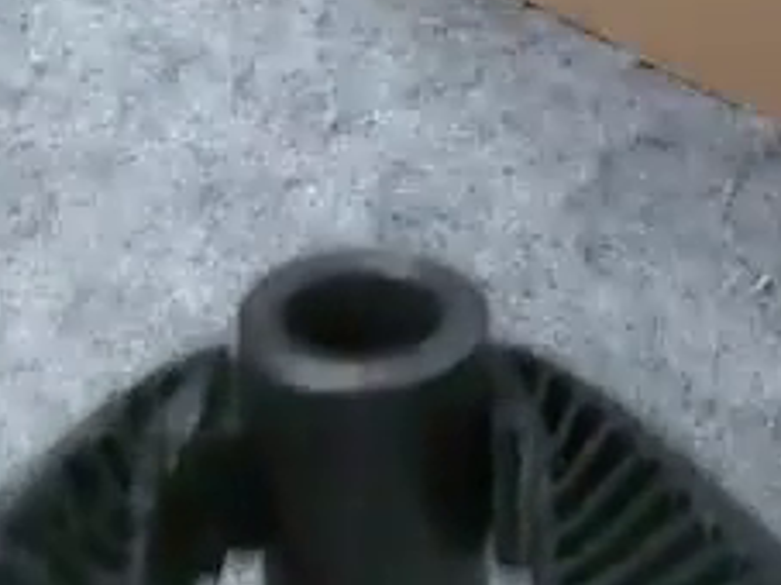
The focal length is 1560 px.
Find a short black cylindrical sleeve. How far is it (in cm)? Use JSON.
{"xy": [366, 507], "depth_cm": 12.1}
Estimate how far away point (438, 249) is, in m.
0.291
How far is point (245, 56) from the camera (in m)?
0.314
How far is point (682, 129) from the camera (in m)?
0.304
